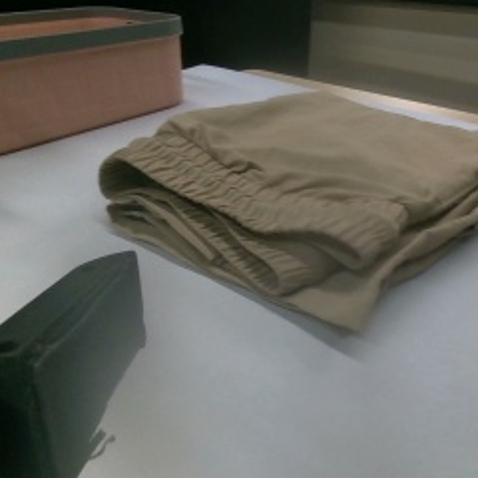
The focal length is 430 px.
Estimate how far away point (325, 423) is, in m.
0.17
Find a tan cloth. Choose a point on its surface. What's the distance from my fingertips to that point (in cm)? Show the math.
Where the fingertips would meet: at (336, 263), depth ≈ 11.2 cm
Tan cloth: at (309, 194), depth ≈ 26.1 cm
Forward = object depth - fingertip depth = 26.1 - 11.2 = 14.9 cm
Right of the fingertips ≈ -0.4 cm
Down from the fingertips ≈ -3.3 cm
Straight-line distance = √(forward² + right² + down²) = √(14.9² + (-0.4)² + (-3.3)²) = 15.3 cm
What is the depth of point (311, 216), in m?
0.23
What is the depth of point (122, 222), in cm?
27.1
